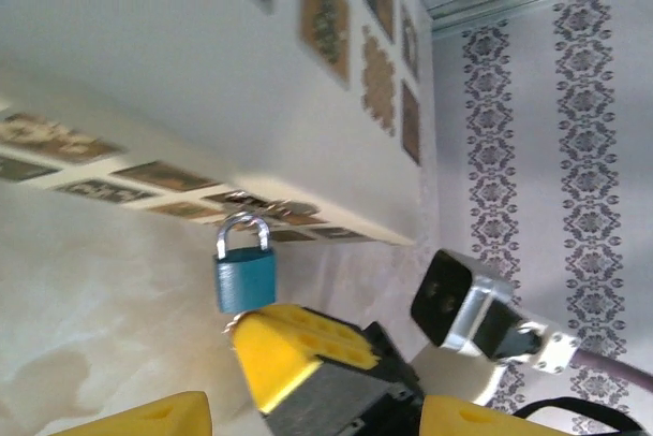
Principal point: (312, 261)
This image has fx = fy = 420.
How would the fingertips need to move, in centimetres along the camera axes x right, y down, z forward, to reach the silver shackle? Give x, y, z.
[-2.8, -5.1, 7.1]
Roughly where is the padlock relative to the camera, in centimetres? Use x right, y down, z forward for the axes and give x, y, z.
[-2.7, 0.4, 16.7]
